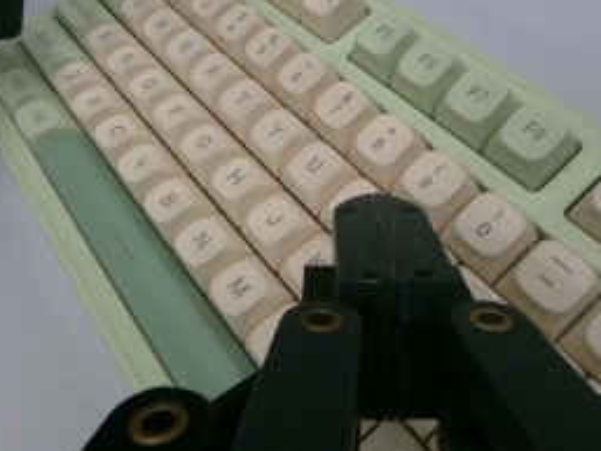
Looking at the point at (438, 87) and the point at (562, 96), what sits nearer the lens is the point at (438, 87).
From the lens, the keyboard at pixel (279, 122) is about 6 in away.
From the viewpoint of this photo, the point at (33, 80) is 8 in away.
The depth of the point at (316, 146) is 6 in.
